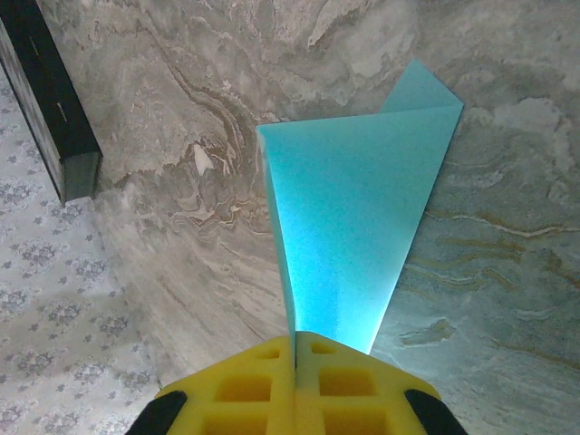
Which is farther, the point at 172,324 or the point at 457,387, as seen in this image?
the point at 172,324

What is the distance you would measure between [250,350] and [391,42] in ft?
0.281

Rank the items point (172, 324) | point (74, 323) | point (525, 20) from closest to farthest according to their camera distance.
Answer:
1. point (525, 20)
2. point (172, 324)
3. point (74, 323)

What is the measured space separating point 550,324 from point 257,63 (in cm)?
12.6

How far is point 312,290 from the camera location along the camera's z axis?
150mm

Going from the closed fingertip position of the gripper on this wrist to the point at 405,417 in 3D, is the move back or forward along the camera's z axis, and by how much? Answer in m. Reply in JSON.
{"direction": "back", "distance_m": 0.038}

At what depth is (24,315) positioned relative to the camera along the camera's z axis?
0.589m

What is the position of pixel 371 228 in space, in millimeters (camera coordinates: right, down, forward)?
(26, 4, 117)

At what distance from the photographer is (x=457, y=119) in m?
0.086

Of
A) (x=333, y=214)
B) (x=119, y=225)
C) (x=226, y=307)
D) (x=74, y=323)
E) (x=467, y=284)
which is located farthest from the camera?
(x=74, y=323)

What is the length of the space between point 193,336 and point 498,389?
1.011 feet

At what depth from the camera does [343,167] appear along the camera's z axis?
11.6 centimetres

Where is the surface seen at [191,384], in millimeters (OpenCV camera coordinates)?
(-19, 32, 67)

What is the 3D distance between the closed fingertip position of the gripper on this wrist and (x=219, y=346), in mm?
228

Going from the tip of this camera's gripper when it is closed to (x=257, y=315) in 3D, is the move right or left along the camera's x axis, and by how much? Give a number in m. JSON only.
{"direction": "left", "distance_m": 0.022}

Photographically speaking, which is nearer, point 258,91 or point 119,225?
point 258,91

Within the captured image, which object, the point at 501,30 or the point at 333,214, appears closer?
the point at 501,30

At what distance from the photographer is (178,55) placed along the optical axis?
18.4 cm

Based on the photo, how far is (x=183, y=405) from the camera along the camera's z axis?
0.197ft

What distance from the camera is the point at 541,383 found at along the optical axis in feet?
0.303

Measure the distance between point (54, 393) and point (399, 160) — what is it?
2.400 feet

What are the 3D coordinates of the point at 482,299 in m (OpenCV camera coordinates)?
(0.053, 0.023, 0.097)

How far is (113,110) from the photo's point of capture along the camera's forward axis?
309mm

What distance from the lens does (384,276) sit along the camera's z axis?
0.122 m

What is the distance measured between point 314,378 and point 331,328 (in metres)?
0.084

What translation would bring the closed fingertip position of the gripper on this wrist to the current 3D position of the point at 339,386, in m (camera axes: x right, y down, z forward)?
(0.009, -0.001, -0.021)

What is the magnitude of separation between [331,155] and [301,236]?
0.040m
